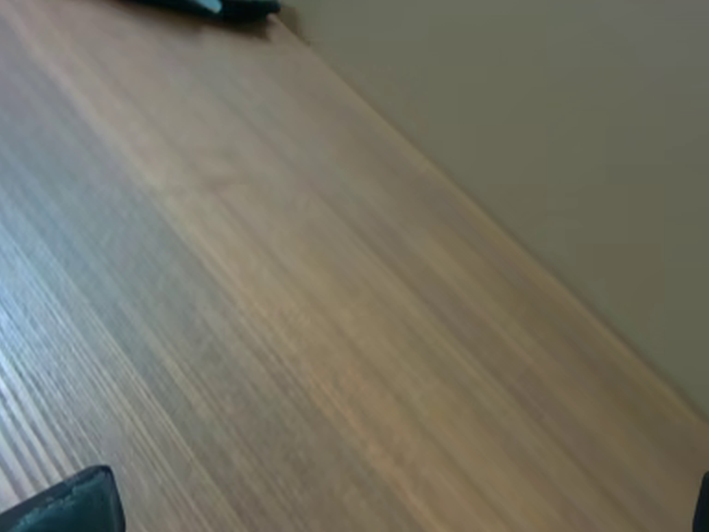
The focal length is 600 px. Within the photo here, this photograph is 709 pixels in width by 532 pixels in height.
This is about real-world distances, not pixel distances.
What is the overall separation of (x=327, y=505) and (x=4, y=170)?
10.47 inches

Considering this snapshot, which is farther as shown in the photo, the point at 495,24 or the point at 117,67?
the point at 495,24

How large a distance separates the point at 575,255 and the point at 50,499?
60.6 centimetres

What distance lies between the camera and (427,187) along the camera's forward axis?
0.65 meters

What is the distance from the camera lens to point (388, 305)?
0.45m

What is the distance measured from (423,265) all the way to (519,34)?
0.910 ft

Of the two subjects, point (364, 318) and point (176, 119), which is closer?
point (364, 318)

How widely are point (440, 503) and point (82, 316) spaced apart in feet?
0.70

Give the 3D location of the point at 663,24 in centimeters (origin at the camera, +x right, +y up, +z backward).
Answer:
(27.9, 21.8, -51.4)

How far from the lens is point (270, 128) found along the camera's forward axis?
1.885 ft

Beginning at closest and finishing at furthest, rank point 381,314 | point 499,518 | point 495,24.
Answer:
1. point 499,518
2. point 381,314
3. point 495,24

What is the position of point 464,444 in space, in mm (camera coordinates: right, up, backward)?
(71, -114, -376)

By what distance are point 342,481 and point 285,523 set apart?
42 millimetres

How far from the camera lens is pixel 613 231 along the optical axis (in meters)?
0.59

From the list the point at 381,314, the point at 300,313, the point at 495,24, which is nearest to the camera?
the point at 300,313

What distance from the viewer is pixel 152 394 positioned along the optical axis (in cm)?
30.1

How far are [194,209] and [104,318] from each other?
125 millimetres

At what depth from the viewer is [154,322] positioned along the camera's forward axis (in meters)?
0.34

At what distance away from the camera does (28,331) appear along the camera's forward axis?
29.7 centimetres

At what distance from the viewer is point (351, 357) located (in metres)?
0.39

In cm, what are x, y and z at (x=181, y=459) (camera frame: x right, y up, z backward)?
(-7.8, -8.9, -28.2)

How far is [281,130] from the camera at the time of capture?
1.910 feet

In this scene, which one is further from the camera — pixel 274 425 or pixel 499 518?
pixel 499 518
